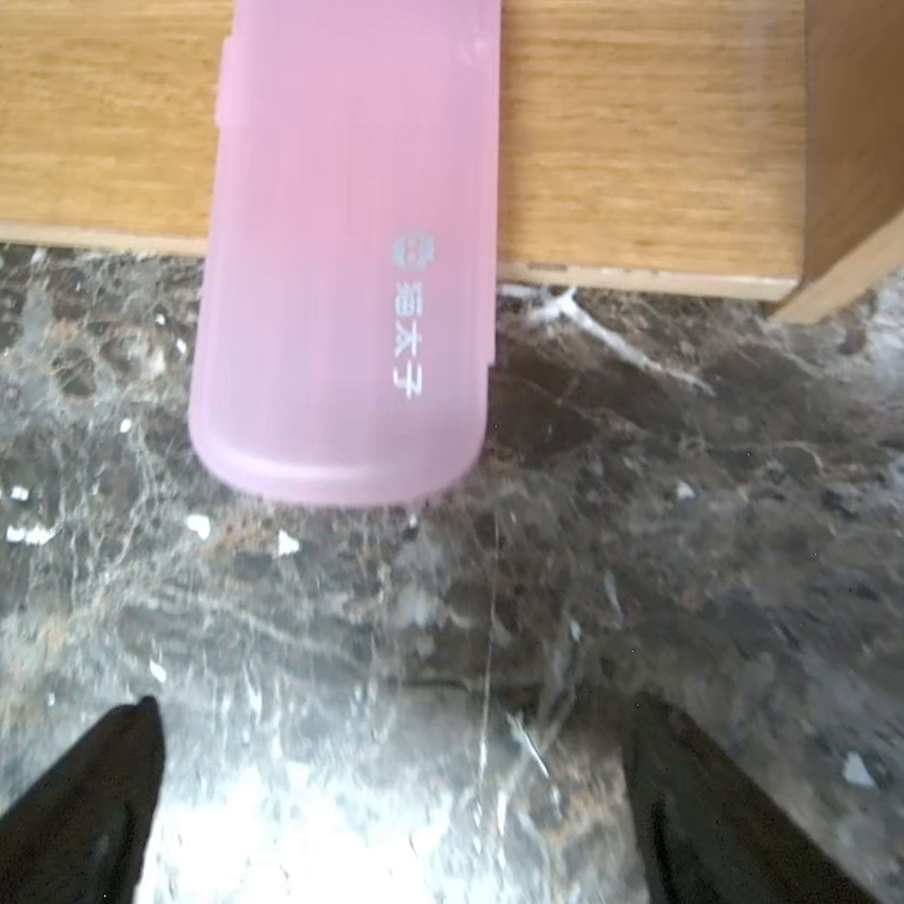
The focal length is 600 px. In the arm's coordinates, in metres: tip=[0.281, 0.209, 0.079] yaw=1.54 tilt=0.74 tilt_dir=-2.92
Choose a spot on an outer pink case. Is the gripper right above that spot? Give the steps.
Outer pink case: pixel (349, 269)
Where the gripper would land: (447, 649)
Offset right in the image ≈ -0.019 m
Offset up in the image ≈ 0.090 m
Image right, in the arm's axes = (cos(yaw), sin(yaw)) = (cos(1.54), sin(1.54)) = (0.031, 1.000)
Image up, in the arm's axes = (-sin(yaw), cos(yaw)) = (-1.000, 0.031)
Move = offset right × image right + offset up × image up = -0.019 × (0.031, 1.000) + 0.090 × (-1.000, 0.031) = (-0.091, -0.016) m
Goal = tip + move = (0.281, 0.209) + (-0.091, -0.016) = (0.190, 0.193) m
Distance to move = √((-0.091)² + (-0.016)²) = 0.092 m
Lined up (within 0.02 m)? 0.092 ≥ 0.02, so no
